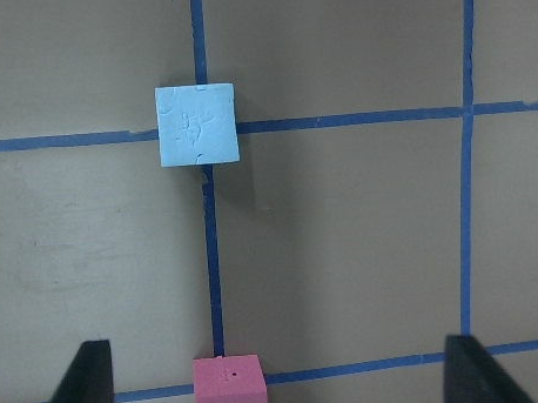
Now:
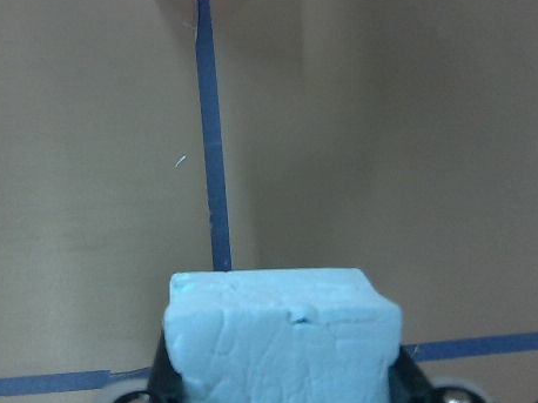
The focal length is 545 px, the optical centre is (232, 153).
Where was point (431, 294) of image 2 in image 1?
[329, 84]
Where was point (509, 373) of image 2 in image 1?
[373, 133]
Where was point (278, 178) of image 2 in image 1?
[236, 8]
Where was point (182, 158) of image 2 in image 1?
out of view
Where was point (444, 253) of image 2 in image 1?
[337, 59]
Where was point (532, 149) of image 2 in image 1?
out of view
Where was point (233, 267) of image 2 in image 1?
[207, 66]
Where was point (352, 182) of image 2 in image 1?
[283, 13]
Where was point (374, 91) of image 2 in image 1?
out of view
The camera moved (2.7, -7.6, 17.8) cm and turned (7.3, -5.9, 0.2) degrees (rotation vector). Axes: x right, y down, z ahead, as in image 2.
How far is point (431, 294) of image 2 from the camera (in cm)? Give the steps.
Match in image 1: (329, 84)
Lens distortion: small
Corrected for the turn = (329, 84) rotated by (-7.3, 5.9, -0.2) degrees = (387, 153)
Disparity in y = 153 - 294 = -141 px
Pixels from centre = 153 - 153 = 0 px
Depth = (focal length * move down - pixels from centre * move ahead) / disparity = (545 * (-7.6) - 0 * 17.8) / (-141) = (-4142 - 0) / (-141) = -4142 / (-141) = 29.4 cm
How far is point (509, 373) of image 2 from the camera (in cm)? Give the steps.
Match in image 1: (373, 133)
Lens distortion: small
Corrected for the turn = (373, 133) rotated by (-7.3, 5.9, -0.2) degrees = (435, 203)
Disparity in y = 203 - 373 = -170 px
Pixels from centre = 203 - 153 = 50 px
Depth = (focal length * move down - pixels from centre * move ahead) / disparity = (545 * (-7.6) - 50 * 17.8) / (-170) = (-4142 - 890) / (-170) = -5032 / (-170) = 29.6 cm
